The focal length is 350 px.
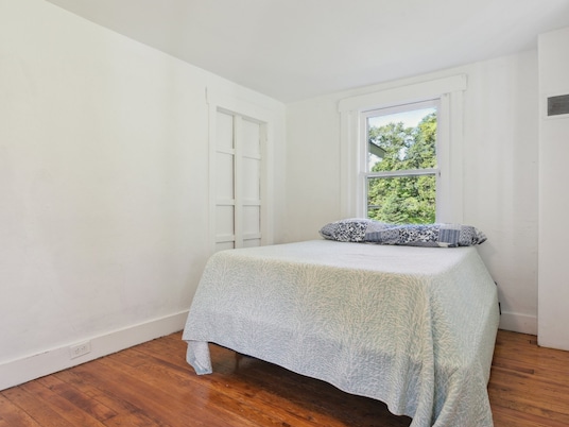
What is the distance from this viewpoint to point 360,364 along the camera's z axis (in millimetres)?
1506

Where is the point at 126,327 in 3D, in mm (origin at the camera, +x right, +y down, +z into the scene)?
(-1154, 833, 2488)

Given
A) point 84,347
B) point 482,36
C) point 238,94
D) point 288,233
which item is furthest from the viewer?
point 288,233

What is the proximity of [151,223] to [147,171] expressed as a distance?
0.40m

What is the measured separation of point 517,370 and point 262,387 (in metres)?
1.55

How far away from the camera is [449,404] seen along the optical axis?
1260 mm

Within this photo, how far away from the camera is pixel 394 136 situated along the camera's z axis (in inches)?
140

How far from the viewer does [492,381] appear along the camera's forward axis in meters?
2.04

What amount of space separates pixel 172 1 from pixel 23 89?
1.01m

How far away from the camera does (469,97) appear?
3.11 meters

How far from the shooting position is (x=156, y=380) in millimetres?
1970

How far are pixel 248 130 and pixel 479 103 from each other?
213cm

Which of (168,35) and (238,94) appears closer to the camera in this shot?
(168,35)

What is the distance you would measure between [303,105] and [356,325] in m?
3.00

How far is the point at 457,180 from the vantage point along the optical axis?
10.3 feet

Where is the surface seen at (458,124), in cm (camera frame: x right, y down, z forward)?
(149, -76, 314)

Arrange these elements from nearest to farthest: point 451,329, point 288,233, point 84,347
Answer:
point 451,329 < point 84,347 < point 288,233

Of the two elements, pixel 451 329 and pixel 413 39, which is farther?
pixel 413 39

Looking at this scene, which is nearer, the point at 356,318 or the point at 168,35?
the point at 356,318

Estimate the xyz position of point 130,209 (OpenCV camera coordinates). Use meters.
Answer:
(-1.14, -0.03, 2.51)

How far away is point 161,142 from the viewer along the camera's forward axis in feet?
9.02

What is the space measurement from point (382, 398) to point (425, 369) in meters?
0.26

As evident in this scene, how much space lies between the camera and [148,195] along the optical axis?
2.64 meters
